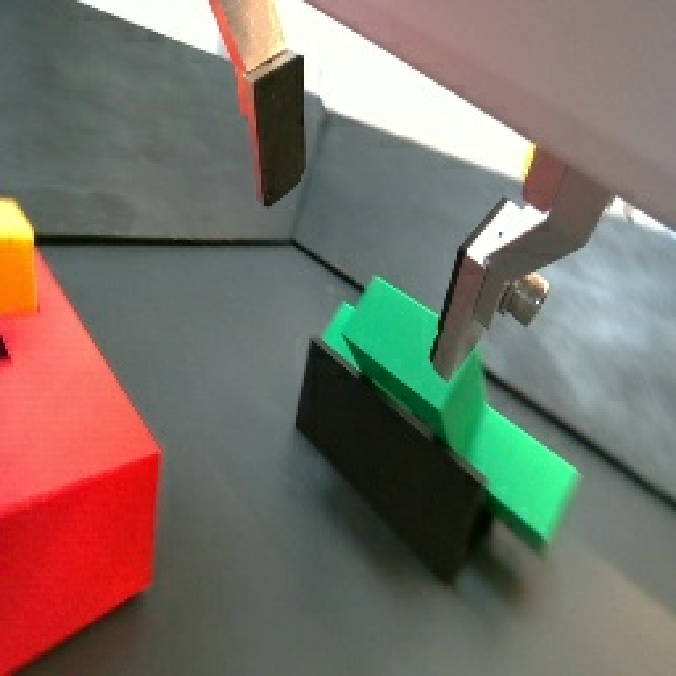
Measured from the camera, the surface at <619, 529> is 28.5 cm away.
The surface at <344, 146> has a depth from the camera of 64.9 cm.
The depth of the surface at <582, 331> is 40.5 cm.
The vector from the surface at <619, 529> to the surface at <558, 619> has a length of 11.2 cm.
In the comparison between the surface at <629, 537> and the surface at <307, 537>, the closer to the camera is the surface at <307, 537>.
In this image, the depth of the surface at <38, 46> is roughly 40.2 cm.
